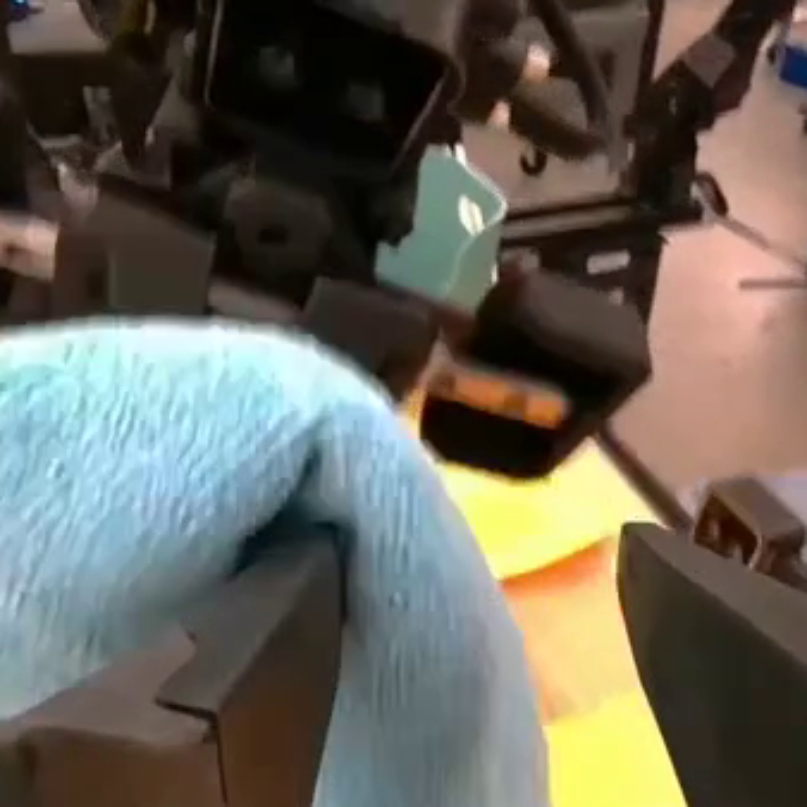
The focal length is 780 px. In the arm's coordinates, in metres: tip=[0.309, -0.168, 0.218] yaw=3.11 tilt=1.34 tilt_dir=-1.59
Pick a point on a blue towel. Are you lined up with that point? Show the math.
Blue towel: pixel (144, 478)
Where the gripper would land, going straight down: (486, 572)
Offset right in the picture ≈ -0.042 m
Offset up in the picture ≈ -0.006 m (as if seen from straight overhead; perspective puts the point's pixel above the landing spot)
Picture right, in the arm's axes = (cos(yaw), sin(yaw)) = (cos(3.11), sin(3.11)) = (-1.000, 0.032)
Picture up, in the arm's axes = (-sin(yaw), cos(yaw)) = (-0.032, -1.000)
Move = offset right × picture right + offset up × picture up = -0.042 × (-1.000, 0.032) + (-0.006) × (-0.032, -1.000) = (0.042, 0.005) m
New position = tip + move = (0.309, -0.168) + (0.042, 0.005) = (0.351, -0.163) m
Length of the move = √(0.042² + 0.005²) = 0.042 m
Lined up (within 0.02 m)? 0.042 ≥ 0.02, so no
